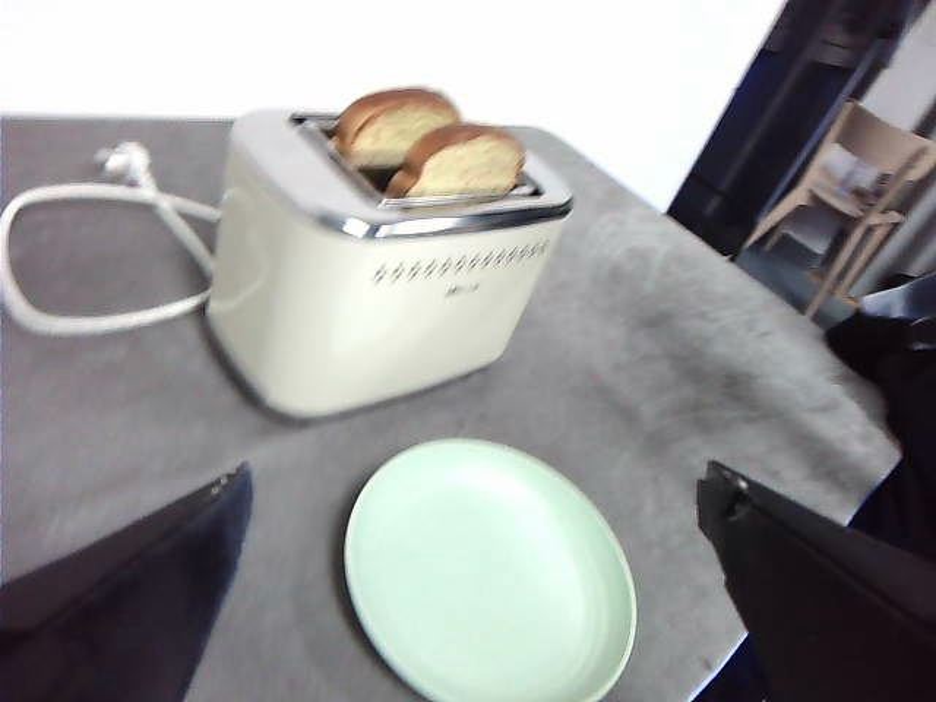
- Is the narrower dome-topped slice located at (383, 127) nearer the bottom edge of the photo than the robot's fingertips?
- No.
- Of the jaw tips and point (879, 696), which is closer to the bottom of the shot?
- Point (879, 696) is closer to the bottom edge than the jaw tips.
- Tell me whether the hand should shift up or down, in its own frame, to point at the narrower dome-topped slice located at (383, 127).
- You'd move up.
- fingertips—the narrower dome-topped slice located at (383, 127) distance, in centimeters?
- It measures 36.9cm.
